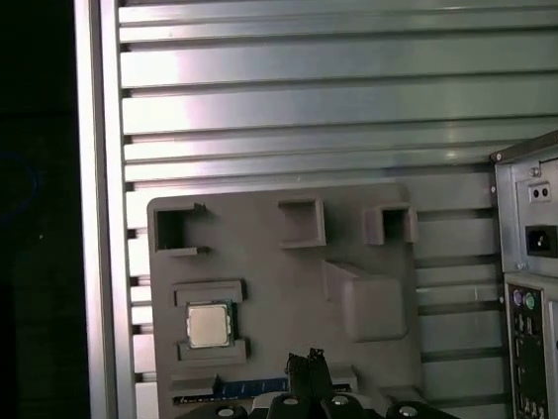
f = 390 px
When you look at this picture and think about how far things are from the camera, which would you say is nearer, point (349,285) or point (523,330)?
Point (349,285)
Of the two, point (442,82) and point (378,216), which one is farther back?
Point (442,82)
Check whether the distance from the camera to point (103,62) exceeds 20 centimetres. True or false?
True
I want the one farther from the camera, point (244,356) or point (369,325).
Point (244,356)
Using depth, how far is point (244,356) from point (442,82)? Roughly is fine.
Roughly 28 centimetres
